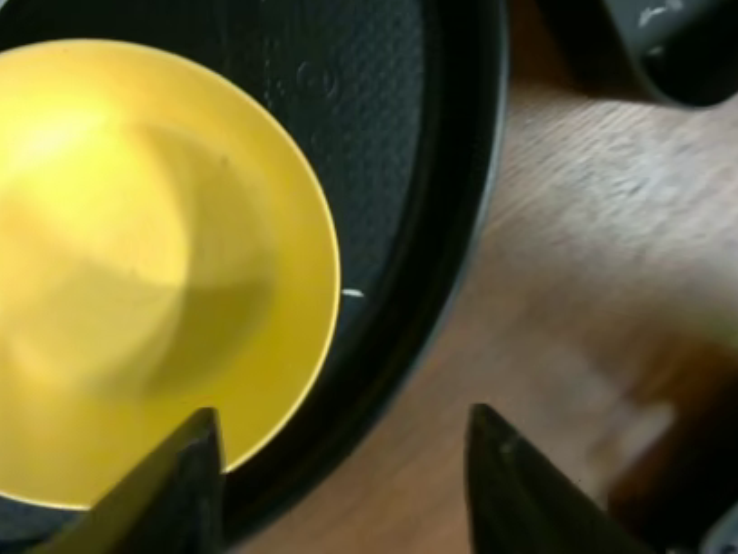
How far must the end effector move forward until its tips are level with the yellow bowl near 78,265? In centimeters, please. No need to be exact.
9
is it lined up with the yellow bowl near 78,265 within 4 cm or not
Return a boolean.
false
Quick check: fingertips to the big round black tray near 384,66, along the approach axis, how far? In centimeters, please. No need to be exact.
14
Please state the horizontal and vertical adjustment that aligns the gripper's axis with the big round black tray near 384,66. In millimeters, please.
right: 13, then up: 33
